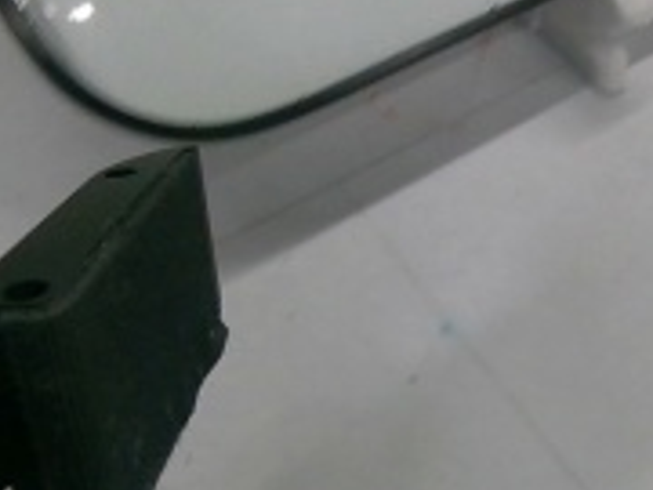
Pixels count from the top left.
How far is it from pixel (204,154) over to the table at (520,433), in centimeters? Around 9.0 cm, point to point.
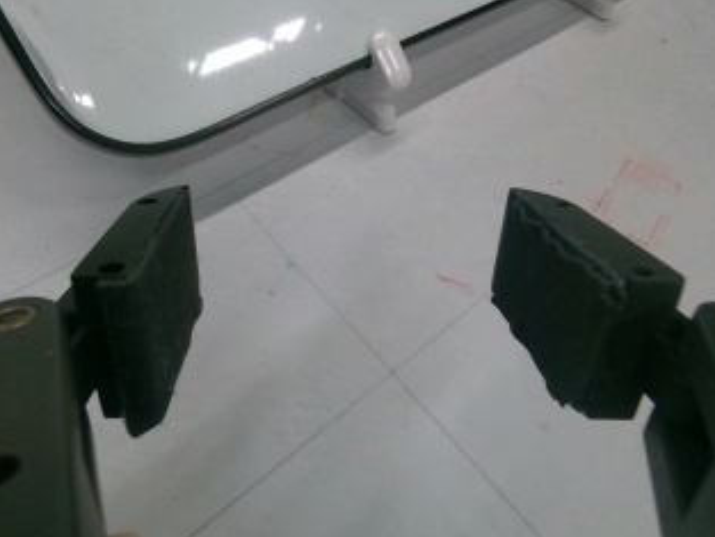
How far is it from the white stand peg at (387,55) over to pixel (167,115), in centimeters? Around 8.5 cm, point to point.
